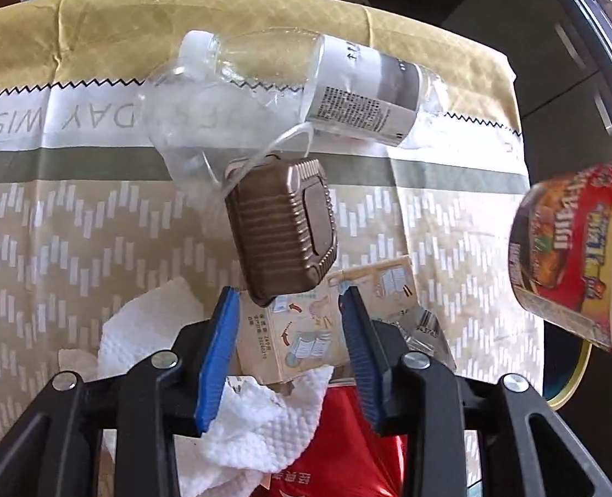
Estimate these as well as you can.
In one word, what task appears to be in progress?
Sorting

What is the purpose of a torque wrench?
It is used to tighten a fastener to a specified torque.

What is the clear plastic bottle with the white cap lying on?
A patterned cloth

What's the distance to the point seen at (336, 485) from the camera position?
12.8 cm

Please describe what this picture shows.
A gripper with blue-tipped fingers is positioned over a patterned cloth strewn with discarded items, including a clear plastic bottle, a ribbed brown plastic container, crumpled white tissue and red packaging.

